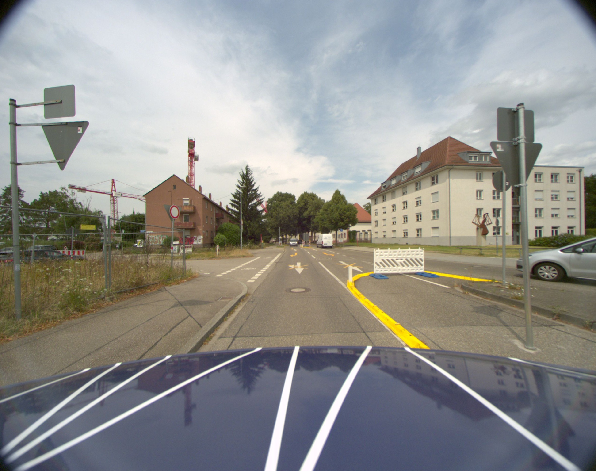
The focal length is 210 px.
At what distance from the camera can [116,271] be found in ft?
17.6

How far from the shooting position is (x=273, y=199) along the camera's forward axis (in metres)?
73.4

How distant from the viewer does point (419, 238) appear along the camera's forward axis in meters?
37.0

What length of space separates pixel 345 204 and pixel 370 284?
36065 mm

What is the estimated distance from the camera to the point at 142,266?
6.55m

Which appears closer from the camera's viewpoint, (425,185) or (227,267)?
(227,267)

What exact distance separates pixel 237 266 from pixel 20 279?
9.57 meters

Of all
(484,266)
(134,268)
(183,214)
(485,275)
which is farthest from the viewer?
(183,214)

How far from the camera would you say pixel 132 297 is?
5574 millimetres

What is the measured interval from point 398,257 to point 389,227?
40911 millimetres

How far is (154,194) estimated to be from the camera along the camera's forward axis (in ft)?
121

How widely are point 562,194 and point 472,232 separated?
16.7 m

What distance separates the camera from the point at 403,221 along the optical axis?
4147 cm

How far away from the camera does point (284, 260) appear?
1722 cm

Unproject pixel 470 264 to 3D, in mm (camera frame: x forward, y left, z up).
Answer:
(13290, -10728, -1799)

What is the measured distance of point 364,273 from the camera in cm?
991

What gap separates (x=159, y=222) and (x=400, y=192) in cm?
4481

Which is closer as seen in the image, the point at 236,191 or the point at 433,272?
the point at 433,272

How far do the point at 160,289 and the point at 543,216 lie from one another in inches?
1958

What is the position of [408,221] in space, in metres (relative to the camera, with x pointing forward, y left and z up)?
(39.75, -20.56, 2.62)

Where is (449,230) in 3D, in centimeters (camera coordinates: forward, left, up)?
(3088, -2187, 75)

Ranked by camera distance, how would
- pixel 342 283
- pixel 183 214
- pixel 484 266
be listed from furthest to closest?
pixel 183 214 > pixel 484 266 > pixel 342 283
